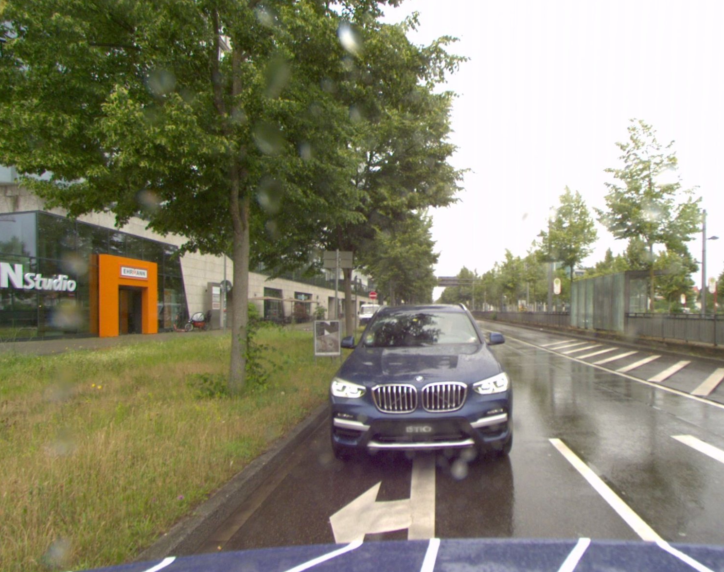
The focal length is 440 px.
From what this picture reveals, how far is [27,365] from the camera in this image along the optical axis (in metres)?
11.8

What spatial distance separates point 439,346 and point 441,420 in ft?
7.65

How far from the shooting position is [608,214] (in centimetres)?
1632

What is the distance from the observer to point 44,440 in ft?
17.1

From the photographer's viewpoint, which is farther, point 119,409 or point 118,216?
point 118,216

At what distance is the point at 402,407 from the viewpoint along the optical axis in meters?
3.80

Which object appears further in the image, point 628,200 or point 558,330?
point 558,330

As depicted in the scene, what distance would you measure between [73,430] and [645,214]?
18.7m

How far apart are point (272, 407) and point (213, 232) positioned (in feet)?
9.89

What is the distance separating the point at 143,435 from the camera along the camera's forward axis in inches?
209

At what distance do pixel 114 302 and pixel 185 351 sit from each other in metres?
12.2

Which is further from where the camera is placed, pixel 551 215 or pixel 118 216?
pixel 551 215

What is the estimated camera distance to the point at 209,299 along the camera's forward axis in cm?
3353

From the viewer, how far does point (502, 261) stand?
147 feet

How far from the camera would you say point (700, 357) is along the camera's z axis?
11.4 meters

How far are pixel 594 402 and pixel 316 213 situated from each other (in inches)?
261

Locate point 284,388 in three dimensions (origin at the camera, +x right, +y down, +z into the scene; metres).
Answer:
(-1.34, 1.93, 8.51)

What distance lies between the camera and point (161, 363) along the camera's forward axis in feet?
38.0

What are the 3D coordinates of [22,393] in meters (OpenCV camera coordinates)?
(-5.36, 1.79, 8.16)

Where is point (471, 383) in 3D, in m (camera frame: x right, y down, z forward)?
(1.08, 0.93, 4.03)

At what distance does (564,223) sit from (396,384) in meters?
24.6

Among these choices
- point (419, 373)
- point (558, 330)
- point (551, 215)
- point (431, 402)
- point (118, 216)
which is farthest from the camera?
point (551, 215)

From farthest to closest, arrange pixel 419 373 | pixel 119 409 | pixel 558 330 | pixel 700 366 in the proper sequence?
pixel 558 330 → pixel 700 366 → pixel 119 409 → pixel 419 373
